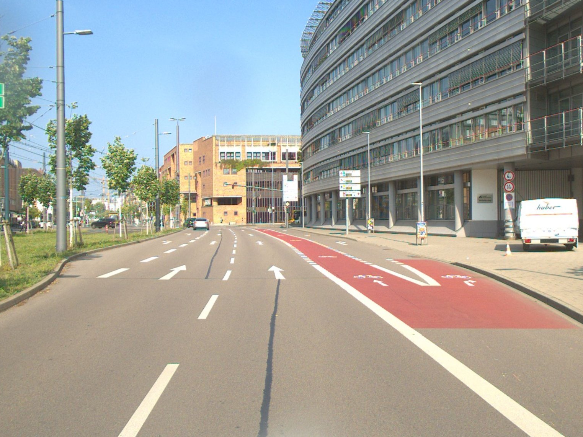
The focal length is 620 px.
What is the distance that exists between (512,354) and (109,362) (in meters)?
4.48

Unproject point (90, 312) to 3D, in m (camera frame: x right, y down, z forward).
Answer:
(-3.22, 1.43, 10.11)

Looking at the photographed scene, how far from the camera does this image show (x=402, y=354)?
6.98 metres

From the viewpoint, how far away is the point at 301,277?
16.6 meters

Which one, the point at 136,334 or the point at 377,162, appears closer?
the point at 136,334

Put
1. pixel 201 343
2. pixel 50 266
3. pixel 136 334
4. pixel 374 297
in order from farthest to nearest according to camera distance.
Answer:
pixel 50 266
pixel 374 297
pixel 136 334
pixel 201 343

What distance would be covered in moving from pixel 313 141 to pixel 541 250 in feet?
182

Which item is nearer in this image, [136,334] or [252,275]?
[136,334]

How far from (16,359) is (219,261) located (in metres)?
15.7

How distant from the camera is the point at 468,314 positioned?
998cm

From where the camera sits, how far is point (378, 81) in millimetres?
54498

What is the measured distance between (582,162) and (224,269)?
26.7m

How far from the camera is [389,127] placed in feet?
170

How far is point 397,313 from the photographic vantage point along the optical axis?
33.1 ft

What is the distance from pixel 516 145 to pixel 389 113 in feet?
63.4

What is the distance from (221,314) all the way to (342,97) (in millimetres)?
56966

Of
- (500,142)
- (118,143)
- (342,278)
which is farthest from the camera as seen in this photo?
(118,143)

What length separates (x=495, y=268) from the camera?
58.5ft

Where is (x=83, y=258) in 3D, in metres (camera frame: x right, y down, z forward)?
(-7.86, 1.42, 23.80)

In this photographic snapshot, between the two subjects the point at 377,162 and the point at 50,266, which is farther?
the point at 377,162

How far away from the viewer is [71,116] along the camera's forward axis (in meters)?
28.2

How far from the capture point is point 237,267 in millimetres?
19925

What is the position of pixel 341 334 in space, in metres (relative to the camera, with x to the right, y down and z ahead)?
(0.67, 1.47, 8.24)
